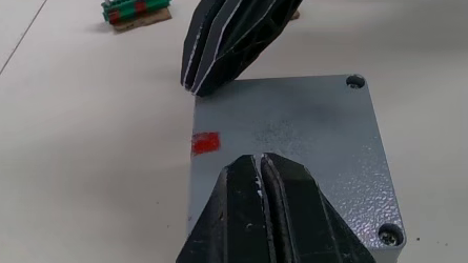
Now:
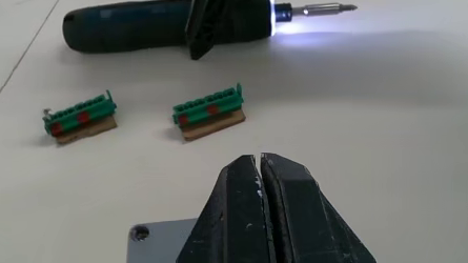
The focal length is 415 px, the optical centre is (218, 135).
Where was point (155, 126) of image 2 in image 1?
hidden
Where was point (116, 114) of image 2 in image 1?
[171, 6]
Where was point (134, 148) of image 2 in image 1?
hidden
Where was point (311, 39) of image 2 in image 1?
out of view
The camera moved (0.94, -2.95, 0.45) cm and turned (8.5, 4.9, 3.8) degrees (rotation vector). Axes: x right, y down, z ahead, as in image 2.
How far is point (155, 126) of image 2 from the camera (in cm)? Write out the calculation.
In image 1: hidden, so can't triangulate
Depth by eye: about 28.5 cm
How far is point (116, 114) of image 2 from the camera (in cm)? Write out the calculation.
In image 1: (171, 6)
Lens distortion: small
Without the rotation = (171, 6) rotated by (-8.5, -4.9, -3.8) degrees = (130, 74)
Disparity in y = 74 - 114 = -40 px
Pixels from centre = 74 - 135 = -61 px
Depth = (focal length * move down - pixels from centre * move ahead) / disparity = (415 * (-2.95) - (-61) * 0.45) / (-40) = (-1224.25 - (-27.45)) / (-40) = -1196.8 / (-40) = 29.9 cm
